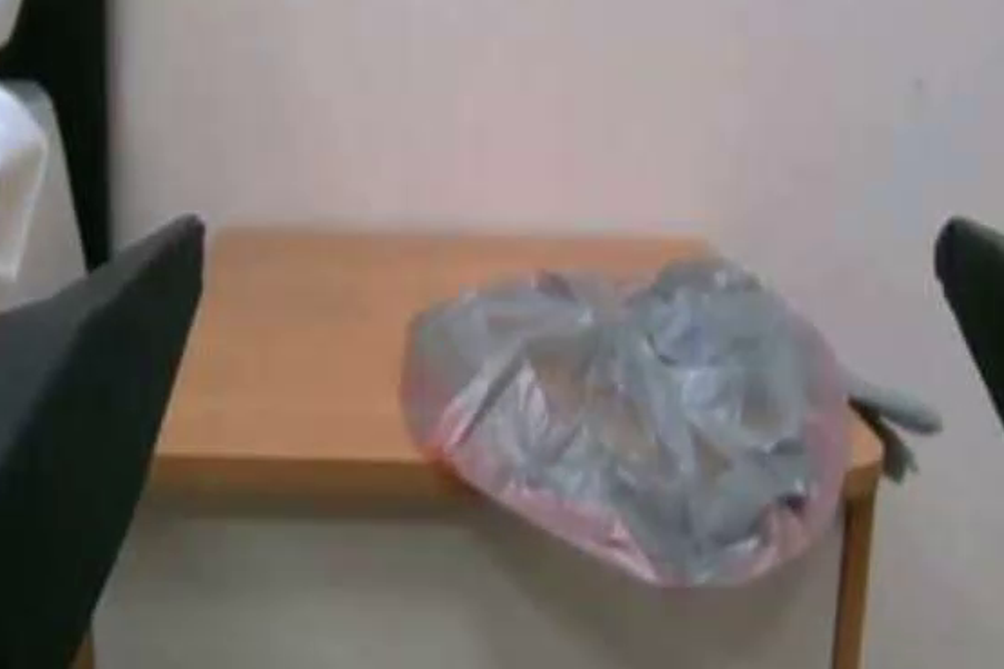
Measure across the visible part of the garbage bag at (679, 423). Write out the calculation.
Real size ≈ 20.7 cm
Opposite edges: (423, 448), (847, 408)
Apparent size = √((847 - 423)² + (448 - 408)²) = 426 px
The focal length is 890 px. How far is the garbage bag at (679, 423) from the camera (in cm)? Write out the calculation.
Depth = focal length · real size / apparent size = 890 · 20.7 / 426 = 43.2 cm
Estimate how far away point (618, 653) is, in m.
0.429
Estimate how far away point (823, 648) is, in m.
0.433
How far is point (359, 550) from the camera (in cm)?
41.8
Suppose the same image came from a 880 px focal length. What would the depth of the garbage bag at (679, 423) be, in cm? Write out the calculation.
Depth = focal length · real size / apparent size = 880 · 20.7 / 426 = 42.8 cm
